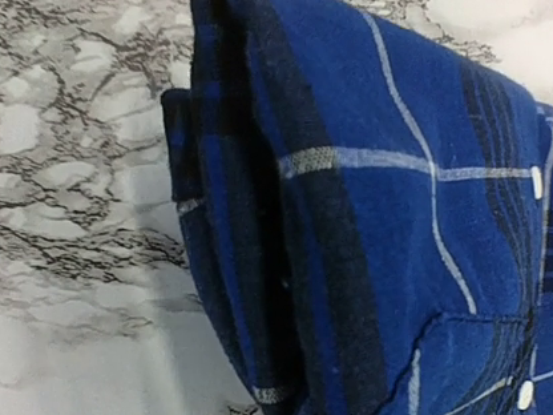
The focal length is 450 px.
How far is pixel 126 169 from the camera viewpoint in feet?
0.599

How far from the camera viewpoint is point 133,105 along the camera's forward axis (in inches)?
7.26

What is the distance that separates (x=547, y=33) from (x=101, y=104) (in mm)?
271

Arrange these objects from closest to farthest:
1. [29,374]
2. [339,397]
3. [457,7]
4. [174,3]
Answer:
[339,397], [29,374], [174,3], [457,7]

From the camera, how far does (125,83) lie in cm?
18.4

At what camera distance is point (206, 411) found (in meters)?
0.186

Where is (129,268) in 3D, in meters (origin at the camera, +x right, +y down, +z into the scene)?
(-0.062, 0.024, 0.182)

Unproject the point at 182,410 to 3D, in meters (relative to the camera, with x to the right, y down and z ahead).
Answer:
(-0.044, 0.089, 0.184)

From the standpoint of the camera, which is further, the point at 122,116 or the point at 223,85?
the point at 122,116

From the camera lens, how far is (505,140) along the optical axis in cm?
12.9

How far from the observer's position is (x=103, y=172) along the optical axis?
0.592 ft

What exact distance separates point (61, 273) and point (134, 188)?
0.156 ft

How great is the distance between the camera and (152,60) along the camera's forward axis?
7.34 inches

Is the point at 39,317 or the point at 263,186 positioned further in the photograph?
the point at 39,317

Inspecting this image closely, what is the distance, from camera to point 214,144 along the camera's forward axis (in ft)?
0.273

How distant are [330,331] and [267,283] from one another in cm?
1.6

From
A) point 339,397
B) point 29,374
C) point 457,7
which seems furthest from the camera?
point 457,7

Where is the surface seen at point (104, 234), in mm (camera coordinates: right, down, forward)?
(-72, 10, 179)

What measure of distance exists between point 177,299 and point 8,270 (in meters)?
0.076

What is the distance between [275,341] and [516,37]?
0.830ft

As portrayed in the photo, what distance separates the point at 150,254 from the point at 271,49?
0.126 metres

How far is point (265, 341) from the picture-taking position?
8.2cm

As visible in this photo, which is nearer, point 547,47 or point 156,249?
point 156,249
